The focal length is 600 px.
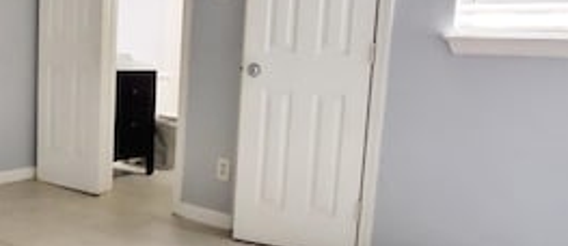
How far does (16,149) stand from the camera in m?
3.66

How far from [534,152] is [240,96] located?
1.22 m

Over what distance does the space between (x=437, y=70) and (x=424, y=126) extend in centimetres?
24

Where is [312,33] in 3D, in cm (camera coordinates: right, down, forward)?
(11, -40, 280)

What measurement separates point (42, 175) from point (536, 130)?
2787mm

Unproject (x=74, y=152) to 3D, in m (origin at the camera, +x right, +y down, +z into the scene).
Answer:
(-1.31, 0.19, 3.61)

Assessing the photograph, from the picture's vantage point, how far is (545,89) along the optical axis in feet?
8.17

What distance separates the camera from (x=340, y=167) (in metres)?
2.83

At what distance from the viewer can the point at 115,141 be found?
13.5 feet

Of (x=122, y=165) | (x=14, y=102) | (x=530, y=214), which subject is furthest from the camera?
(x=122, y=165)

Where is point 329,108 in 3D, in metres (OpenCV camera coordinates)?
(0.18, -0.06, 2.81)

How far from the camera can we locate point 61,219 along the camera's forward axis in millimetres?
3031

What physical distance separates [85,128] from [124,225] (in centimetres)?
80

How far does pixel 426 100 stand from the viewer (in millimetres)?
2683

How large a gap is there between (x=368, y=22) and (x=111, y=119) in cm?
168

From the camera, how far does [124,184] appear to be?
3859mm

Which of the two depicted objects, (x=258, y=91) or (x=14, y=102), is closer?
(x=258, y=91)

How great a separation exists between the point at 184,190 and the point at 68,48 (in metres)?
1.18

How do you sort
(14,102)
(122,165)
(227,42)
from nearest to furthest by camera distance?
(227,42), (14,102), (122,165)

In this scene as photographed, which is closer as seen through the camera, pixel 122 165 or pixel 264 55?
pixel 264 55

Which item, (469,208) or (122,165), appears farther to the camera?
(122,165)

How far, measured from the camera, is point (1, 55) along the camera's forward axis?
3.45m

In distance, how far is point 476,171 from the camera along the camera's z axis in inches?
104
